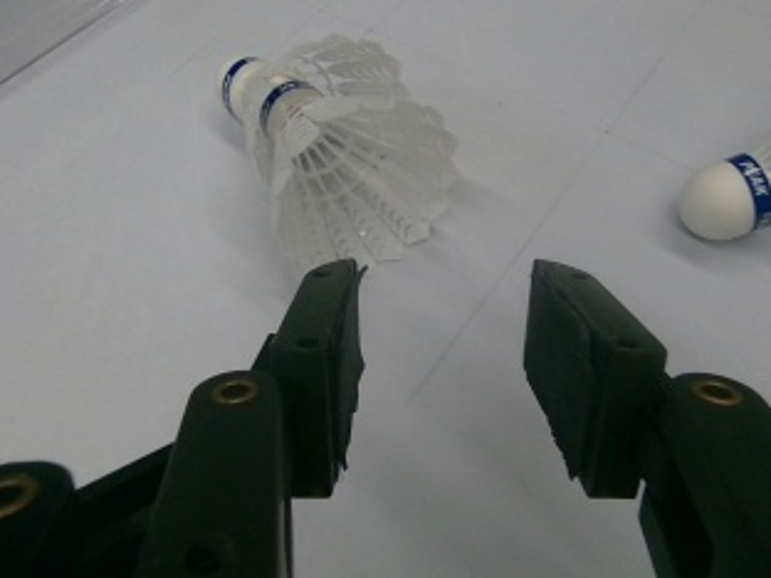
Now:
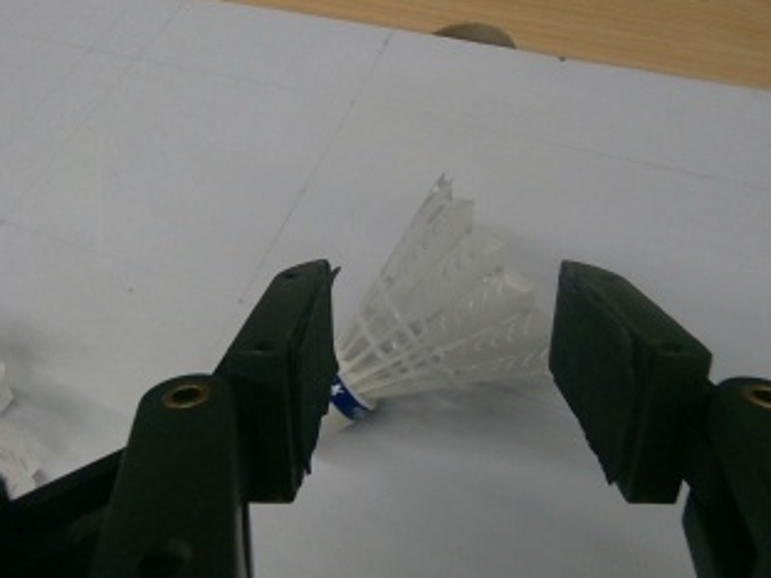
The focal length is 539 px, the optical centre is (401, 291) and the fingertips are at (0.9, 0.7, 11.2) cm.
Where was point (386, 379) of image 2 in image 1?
out of view
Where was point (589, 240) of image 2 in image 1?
out of view
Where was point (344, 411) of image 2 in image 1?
[758, 213]
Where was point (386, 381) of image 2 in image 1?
out of view
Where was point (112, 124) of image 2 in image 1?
out of view
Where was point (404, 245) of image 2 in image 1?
out of view
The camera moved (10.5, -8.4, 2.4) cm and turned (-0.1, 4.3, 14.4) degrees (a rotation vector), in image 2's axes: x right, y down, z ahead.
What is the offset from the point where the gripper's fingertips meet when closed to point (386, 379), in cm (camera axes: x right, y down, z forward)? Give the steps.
Same point in image 1: out of view, so can't triangulate
Depth ≈ 14.7 cm
Right of the camera = (x - centre x) * depth / focal length = (386 - 401) * 14.7 / 539 = -0.4 cm
Down from the camera = (y - centre y) * depth / focal length = (379 - 291) * 14.7 / 539 = 2.4 cm
From the fingertips = (right, down, depth) - fingertips = (-0.4, 2.4, 14.7) - (0.9, 0.7, 11.2) = (-1.3, 1.7, 3.5) cm
Between the fingers? no
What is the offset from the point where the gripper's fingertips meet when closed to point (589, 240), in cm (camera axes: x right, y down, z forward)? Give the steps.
Same point in image 1: out of view, so can't triangulate
Depth ≈ 18.9 cm
Right of the camera = (x - centre x) * depth / focal length = (589 - 401) * 18.9 / 539 = 6.6 cm
Down from the camera = (y - centre y) * depth / focal length = (240 - 291) * 18.9 / 539 = -1.8 cm
From the fingertips = (right, down, depth) - fingertips = (6.6, -1.8, 18.9) - (0.9, 0.7, 11.2) = (5.7, -2.5, 7.7) cm
Between the fingers? no
